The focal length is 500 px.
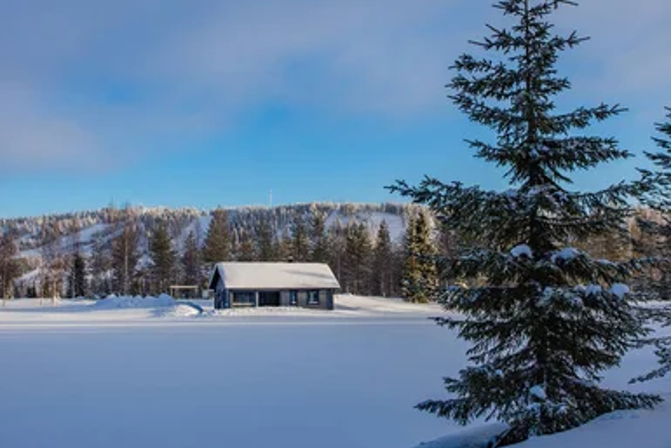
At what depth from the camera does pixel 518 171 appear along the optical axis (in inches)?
313

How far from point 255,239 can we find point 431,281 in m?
31.6

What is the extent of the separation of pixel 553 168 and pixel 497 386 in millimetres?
3407

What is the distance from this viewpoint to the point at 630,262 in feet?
23.9

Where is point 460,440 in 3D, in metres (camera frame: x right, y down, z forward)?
(2.07, 3.57, 8.59)

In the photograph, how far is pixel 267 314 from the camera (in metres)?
42.7

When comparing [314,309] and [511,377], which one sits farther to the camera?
[314,309]

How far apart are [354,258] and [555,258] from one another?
203 ft

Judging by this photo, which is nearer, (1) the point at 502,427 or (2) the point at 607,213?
(2) the point at 607,213

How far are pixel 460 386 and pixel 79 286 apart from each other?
70.5m

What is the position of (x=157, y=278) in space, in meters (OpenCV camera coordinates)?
(-23.37, 7.05, 66.15)

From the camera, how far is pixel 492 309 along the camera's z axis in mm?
7632

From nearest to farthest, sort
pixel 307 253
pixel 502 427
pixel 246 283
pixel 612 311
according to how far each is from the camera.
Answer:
pixel 612 311
pixel 502 427
pixel 246 283
pixel 307 253

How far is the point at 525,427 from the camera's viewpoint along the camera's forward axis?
743cm

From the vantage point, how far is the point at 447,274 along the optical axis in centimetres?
738

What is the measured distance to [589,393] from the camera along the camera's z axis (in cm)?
768

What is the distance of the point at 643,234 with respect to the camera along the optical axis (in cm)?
1264

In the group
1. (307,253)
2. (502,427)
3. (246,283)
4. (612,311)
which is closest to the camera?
(612,311)

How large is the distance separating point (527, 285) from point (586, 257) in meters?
0.93

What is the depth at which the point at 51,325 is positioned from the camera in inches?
1286

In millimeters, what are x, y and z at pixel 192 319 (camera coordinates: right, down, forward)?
(-10708, 7139, 37902)

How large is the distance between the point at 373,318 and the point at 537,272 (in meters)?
33.7
